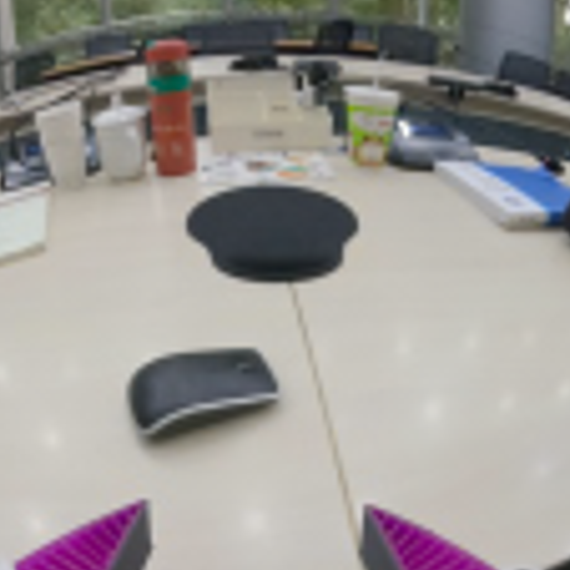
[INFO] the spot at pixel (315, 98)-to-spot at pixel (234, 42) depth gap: 196 centimetres
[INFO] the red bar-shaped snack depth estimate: not visible
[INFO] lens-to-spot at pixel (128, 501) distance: 24 centimetres
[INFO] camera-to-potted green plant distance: not in this picture
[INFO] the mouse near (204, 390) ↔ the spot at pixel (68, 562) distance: 20 centimetres
